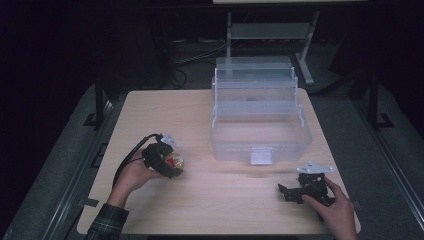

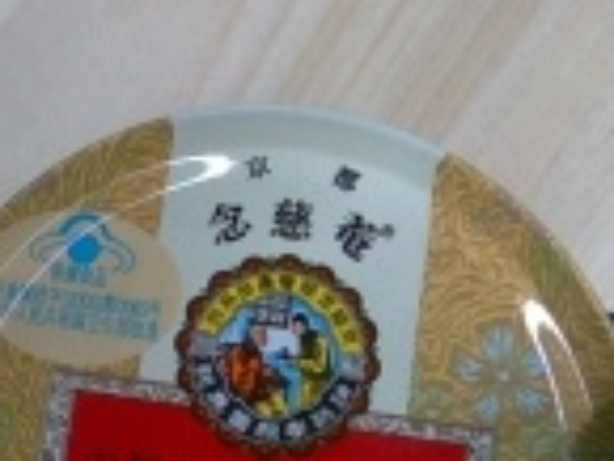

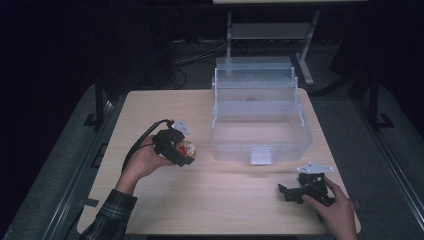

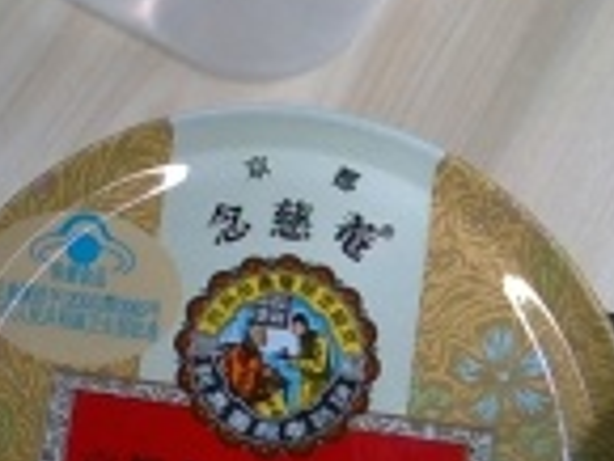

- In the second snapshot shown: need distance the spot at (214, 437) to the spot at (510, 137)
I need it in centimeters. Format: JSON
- {"estimate_cm": 10.7}
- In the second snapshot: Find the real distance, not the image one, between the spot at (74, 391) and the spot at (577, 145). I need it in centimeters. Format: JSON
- {"estimate_cm": 11.9}
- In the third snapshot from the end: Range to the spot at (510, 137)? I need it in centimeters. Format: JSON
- {"estimate_cm": 16.9}
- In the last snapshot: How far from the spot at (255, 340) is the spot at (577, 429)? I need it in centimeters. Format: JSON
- {"estimate_cm": 2.8}
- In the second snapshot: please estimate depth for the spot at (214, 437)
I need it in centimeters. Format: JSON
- {"estimate_cm": 7.5}
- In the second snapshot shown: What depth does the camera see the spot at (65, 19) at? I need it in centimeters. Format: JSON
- {"estimate_cm": 16.2}
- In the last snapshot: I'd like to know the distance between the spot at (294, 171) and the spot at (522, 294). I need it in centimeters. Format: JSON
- {"estimate_cm": 2.2}
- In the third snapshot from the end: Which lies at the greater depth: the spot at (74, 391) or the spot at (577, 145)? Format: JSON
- {"estimate": "spot at (577, 145)"}
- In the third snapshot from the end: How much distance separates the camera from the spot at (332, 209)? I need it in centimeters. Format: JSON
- {"estimate_cm": 8.0}
